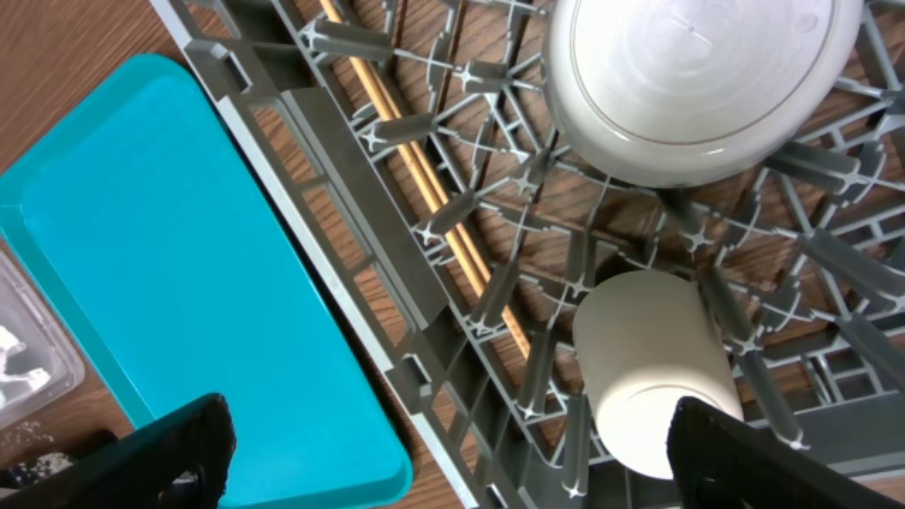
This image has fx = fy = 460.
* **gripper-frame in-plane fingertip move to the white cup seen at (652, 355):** Right by 8.3 cm and down by 4.5 cm.
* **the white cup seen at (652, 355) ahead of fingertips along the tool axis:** 8.2 cm.
